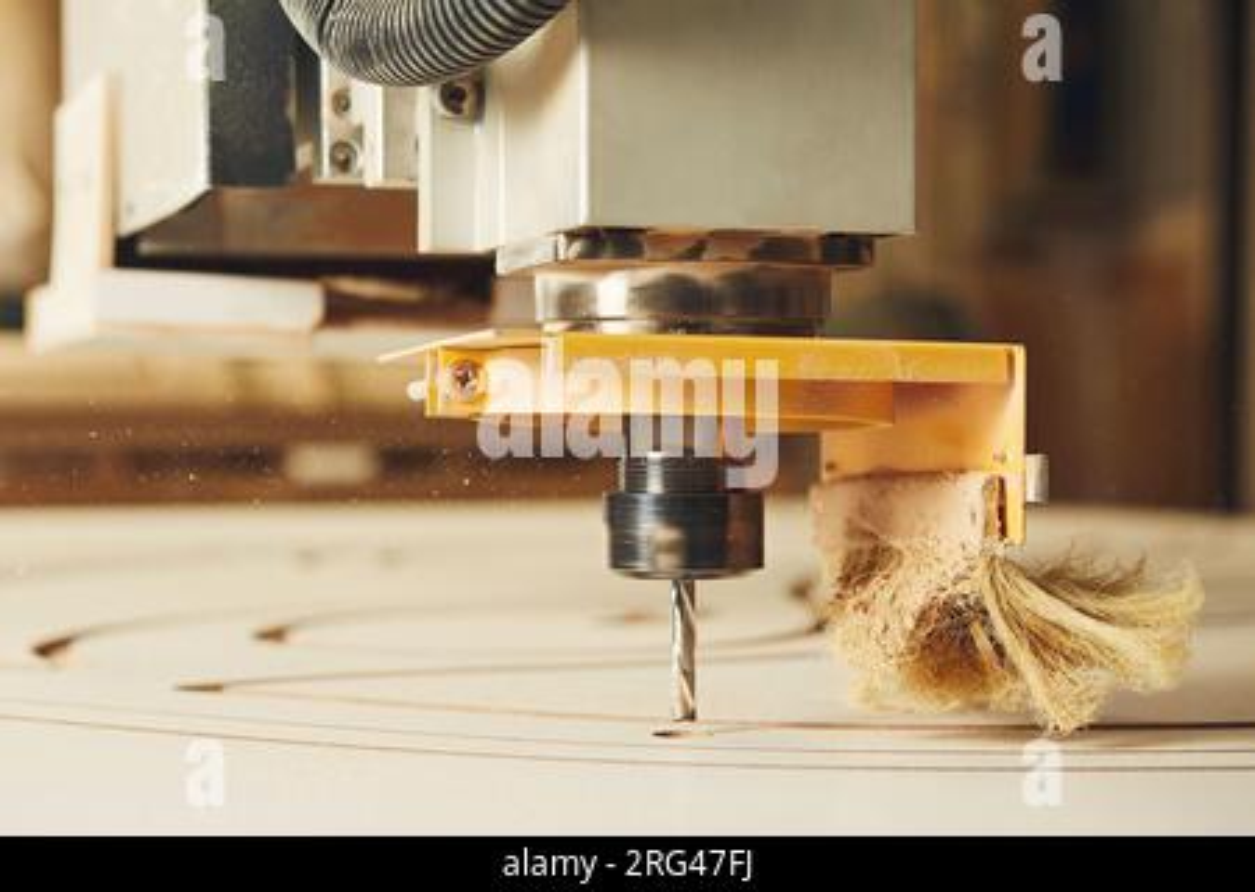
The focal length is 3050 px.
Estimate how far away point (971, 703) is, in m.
0.998
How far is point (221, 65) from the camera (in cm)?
110.2
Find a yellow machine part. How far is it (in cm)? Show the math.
Pixel: (804, 394)
Endpoints: (402, 355), (1022, 422)
Span in the image = √((1022 − 402)² + (422 − 355)²) = 624 px
Actual span ≈ 19.3 cm
Distance from the camera = focal length × actual span ÷ span in the image = 3050 × 19.3 ÷ 624 = 94.3 cm
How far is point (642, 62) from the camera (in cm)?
91.8
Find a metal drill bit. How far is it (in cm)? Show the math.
Pixel: (684, 650)
Endpoints: (684, 581), (684, 720)
Span in the image = 720 − 581 = 139 px
Actual span ≈ 4.5 cm
Distance from the camera = focal length × actual span ÷ span in the image = 3050 × 4.5 ÷ 139 = 98.7 cm
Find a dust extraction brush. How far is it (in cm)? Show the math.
Pixel: (985, 609)
Endpoints: (821, 550), (1181, 673)
Span in the image = √((1181 − 821)² + (673 − 550)²) = 380 px
Actual span ≈ 12.2 cm
Distance from the camera = focal length × actual span ÷ span in the image = 3050 × 12.2 ÷ 380 = 97.9 cm
